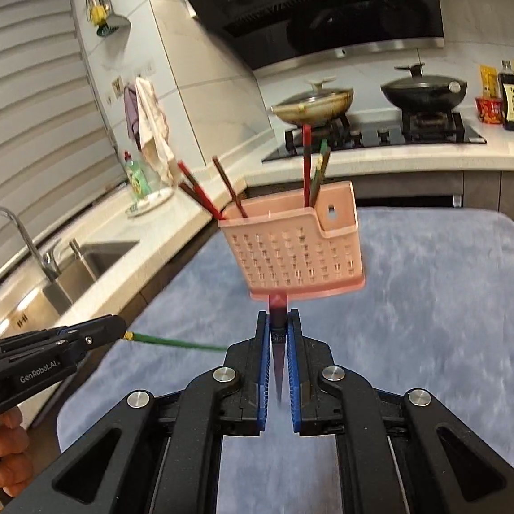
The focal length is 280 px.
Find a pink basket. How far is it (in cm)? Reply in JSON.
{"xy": [291, 248], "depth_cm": 38.1}
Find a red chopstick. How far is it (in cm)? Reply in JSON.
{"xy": [206, 204], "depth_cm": 35.8}
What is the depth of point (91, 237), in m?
0.889
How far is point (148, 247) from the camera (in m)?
0.616
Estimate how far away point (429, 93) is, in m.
0.654
